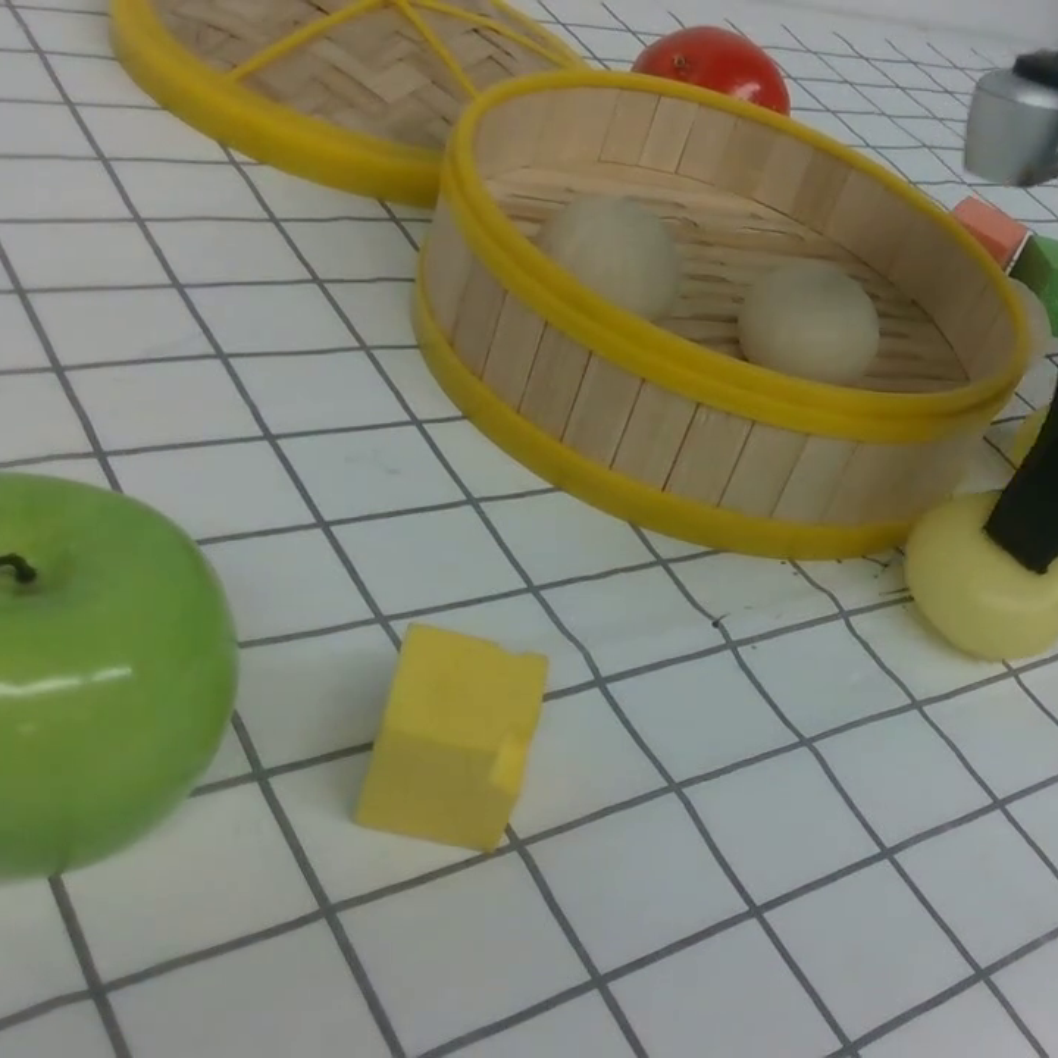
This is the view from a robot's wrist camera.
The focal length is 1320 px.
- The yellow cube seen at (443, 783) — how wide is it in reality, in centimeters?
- 3.3 cm.
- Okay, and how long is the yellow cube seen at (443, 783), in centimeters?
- 4.8 cm.
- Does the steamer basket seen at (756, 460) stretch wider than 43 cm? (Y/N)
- N.
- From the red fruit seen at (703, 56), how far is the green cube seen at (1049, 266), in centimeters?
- 18.9 cm.
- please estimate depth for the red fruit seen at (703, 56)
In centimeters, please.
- 56.2 cm.
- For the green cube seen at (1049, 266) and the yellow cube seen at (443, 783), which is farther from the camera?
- The green cube.
